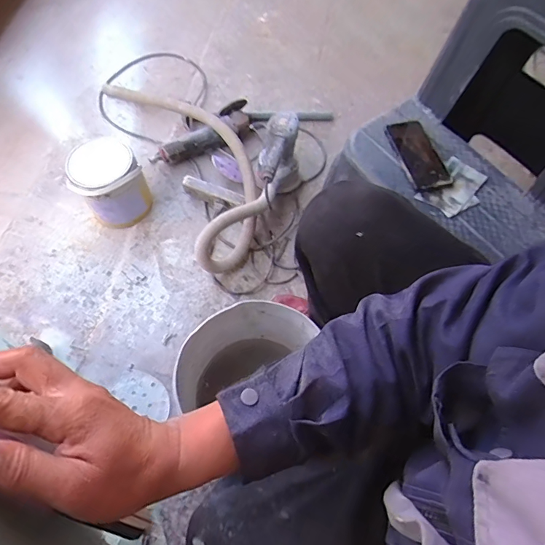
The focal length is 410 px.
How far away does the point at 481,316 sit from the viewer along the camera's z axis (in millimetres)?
305

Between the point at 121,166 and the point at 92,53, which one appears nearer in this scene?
the point at 121,166

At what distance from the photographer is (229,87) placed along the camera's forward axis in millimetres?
1328

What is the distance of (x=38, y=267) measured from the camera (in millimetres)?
1023

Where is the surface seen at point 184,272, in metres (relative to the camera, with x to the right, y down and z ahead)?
(-0.218, 0.001, 1.019)

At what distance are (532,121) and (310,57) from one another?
0.709 metres

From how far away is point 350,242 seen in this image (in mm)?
440

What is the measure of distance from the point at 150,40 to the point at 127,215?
2.859 feet

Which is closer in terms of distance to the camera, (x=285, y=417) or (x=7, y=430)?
(x=7, y=430)

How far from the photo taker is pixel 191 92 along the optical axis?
1335 mm

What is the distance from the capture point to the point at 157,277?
3.309ft

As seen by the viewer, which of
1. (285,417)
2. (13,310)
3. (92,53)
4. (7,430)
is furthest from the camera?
(92,53)

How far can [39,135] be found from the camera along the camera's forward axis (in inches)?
49.91

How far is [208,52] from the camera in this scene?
1420mm

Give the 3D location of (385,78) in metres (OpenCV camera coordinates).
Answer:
(0.360, -0.621, 1.316)

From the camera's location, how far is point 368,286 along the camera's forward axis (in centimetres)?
45.1

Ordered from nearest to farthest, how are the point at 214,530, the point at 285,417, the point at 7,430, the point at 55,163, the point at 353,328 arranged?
the point at 7,430
the point at 285,417
the point at 353,328
the point at 214,530
the point at 55,163

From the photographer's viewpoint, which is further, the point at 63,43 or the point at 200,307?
the point at 63,43

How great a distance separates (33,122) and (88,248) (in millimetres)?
557

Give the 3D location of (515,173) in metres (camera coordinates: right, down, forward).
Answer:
(0.687, -0.281, 1.163)

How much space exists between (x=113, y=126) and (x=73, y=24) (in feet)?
1.942

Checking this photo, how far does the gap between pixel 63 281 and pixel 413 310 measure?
3.004 ft

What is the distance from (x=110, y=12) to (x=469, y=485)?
75.15 inches
